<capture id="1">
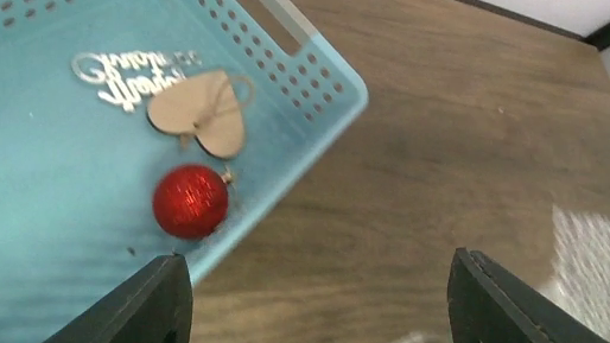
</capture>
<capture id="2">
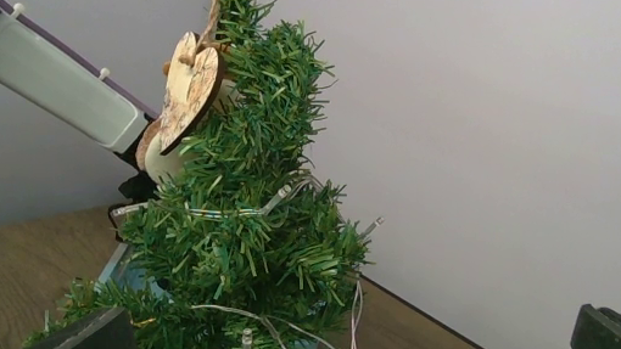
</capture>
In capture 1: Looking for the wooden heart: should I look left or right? Left.
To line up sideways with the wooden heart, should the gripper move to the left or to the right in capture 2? Left.
